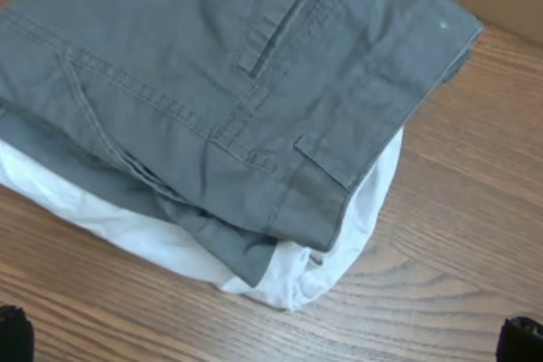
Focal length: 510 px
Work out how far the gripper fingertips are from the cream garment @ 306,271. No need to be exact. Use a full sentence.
The distance from the fingertips to the cream garment @ 306,271 is 28 centimeters.

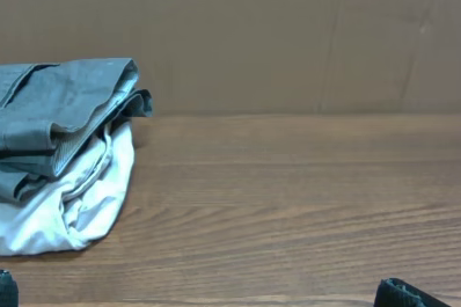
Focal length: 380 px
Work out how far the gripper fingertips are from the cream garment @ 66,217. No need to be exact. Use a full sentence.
The distance from the fingertips to the cream garment @ 66,217 is 28 centimeters.

